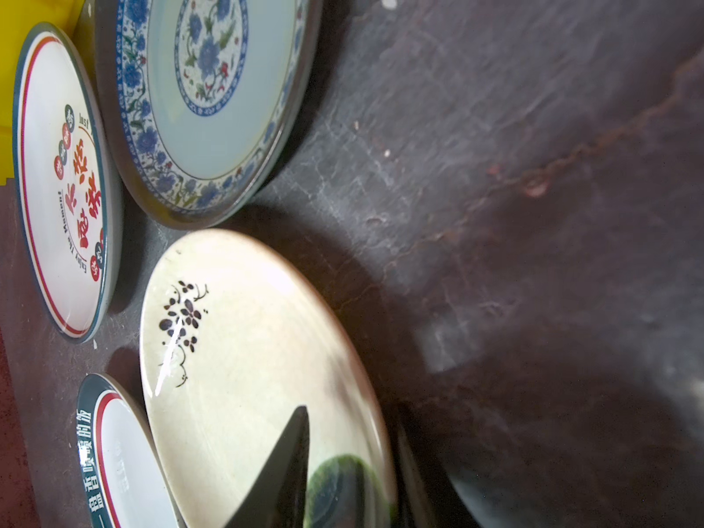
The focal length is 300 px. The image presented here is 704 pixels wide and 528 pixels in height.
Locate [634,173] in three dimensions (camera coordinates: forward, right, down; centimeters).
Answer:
(6.2, 5.8, -1.8)

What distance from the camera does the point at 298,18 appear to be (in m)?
0.087

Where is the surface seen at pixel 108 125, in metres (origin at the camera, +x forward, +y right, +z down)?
(0.150, -0.127, -0.068)

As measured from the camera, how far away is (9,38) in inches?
7.75

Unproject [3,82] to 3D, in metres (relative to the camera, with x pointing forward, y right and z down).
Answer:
(0.222, -0.272, -0.133)

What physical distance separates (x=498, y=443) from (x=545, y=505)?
1.6cm

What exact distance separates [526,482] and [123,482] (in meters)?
0.283

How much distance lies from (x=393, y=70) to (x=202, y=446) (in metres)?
0.174

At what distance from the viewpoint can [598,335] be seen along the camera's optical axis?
6.8cm

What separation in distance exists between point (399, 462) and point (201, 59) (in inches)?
6.46

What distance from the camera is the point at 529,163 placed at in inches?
2.80

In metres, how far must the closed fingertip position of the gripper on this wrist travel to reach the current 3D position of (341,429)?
0.006

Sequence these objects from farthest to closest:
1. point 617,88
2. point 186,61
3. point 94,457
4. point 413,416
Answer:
point 94,457
point 186,61
point 413,416
point 617,88

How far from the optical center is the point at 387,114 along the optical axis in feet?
0.290

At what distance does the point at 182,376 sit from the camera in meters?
0.147

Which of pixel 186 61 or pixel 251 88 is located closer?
pixel 251 88

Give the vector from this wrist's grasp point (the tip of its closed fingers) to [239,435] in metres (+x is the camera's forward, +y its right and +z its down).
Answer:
(0.042, -0.049, 0.026)

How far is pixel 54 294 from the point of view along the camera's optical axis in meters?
0.245

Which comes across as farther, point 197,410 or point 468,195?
point 197,410

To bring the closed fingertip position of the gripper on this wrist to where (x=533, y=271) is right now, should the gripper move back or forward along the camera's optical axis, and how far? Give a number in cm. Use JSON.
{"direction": "back", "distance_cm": 2.2}

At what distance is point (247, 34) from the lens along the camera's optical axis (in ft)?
0.363

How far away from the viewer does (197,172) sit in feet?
0.441

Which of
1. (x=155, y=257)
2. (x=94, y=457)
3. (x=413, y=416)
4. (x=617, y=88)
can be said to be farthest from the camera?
(x=94, y=457)

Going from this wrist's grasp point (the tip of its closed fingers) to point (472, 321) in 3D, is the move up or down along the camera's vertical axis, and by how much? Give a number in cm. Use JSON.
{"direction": "up", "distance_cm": 3.4}

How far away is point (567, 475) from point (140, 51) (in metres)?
0.233

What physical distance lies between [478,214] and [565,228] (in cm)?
1.9

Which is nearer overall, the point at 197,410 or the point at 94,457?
the point at 197,410
